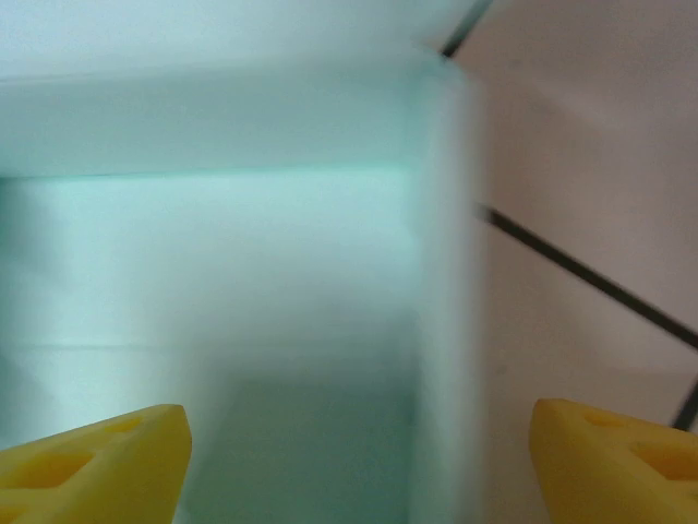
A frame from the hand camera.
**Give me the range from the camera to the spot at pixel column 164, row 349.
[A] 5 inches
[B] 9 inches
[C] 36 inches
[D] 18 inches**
[A] 5 inches

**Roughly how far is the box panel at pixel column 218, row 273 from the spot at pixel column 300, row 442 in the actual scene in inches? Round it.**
2 inches

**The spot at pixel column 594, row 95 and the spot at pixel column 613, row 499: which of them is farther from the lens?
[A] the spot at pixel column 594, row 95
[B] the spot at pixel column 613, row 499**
[A] the spot at pixel column 594, row 95

